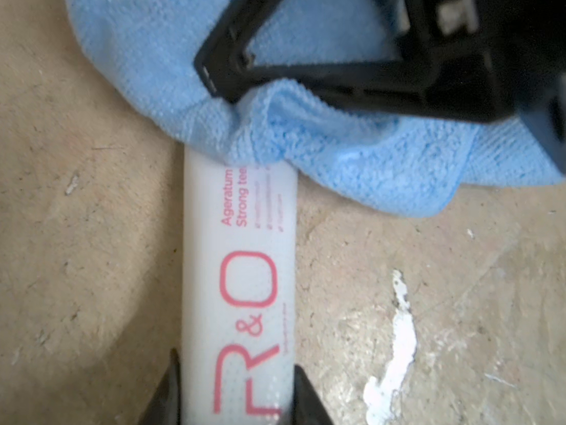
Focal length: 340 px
Taking depth into account, the point at column 452, row 16 and the point at column 319, row 418 are 82 mm apart.
Taking depth into account, the point at column 281, row 408 and the point at column 553, row 194 are 158 mm apart.
Taking depth into account, the point at column 444, row 277 and the point at column 212, row 18 are 122 mm apart.
From the camera's viewpoint, the closer of the point at column 444, row 277 and the point at column 212, row 18 is the point at column 212, row 18.
From the lens, the point at column 89, row 304 is about 105 mm away.
From the lens, the point at column 553, row 194 is about 171 mm away.
The camera is separated from the point at column 319, row 418 by 78 mm.
Looking through the camera, the point at column 281, row 408 is about 81 mm away.
